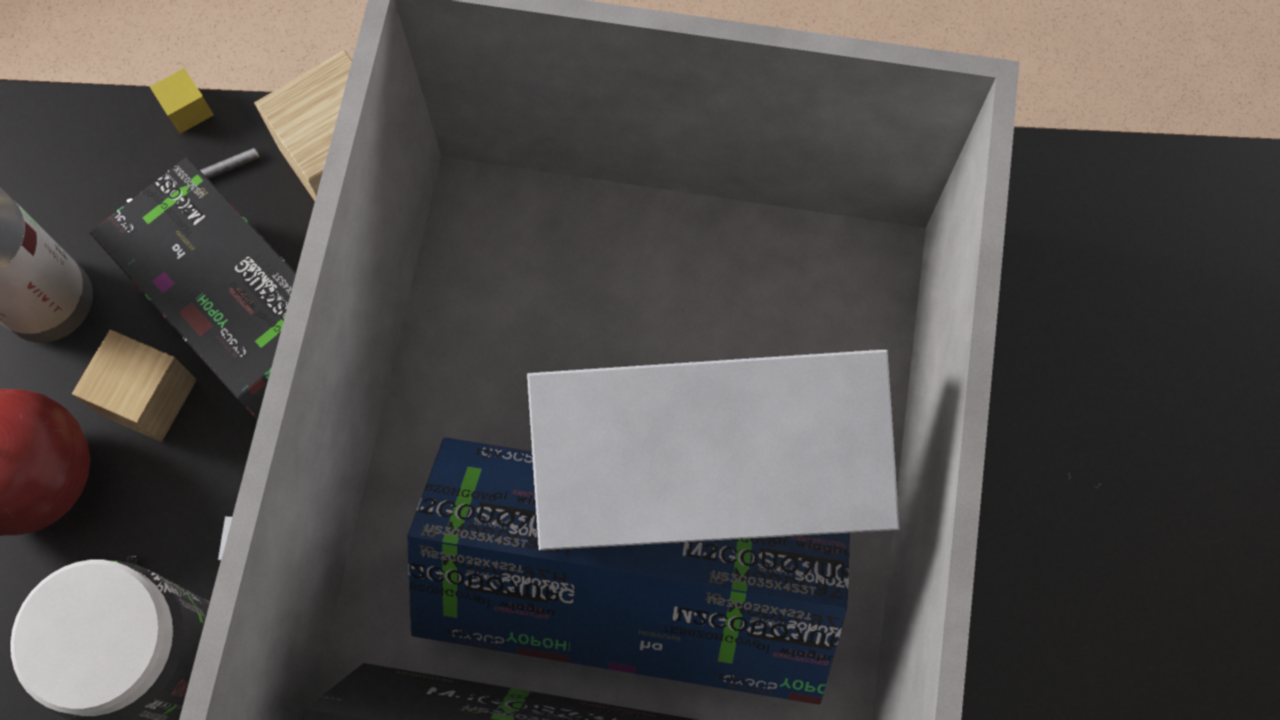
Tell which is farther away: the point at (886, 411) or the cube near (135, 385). The cube near (135, 385).
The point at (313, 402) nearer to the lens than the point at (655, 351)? Yes.
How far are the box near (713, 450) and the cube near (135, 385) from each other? 32.3 centimeters.
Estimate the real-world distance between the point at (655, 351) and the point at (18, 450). 32.8 centimeters.
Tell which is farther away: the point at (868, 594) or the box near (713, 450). The point at (868, 594).
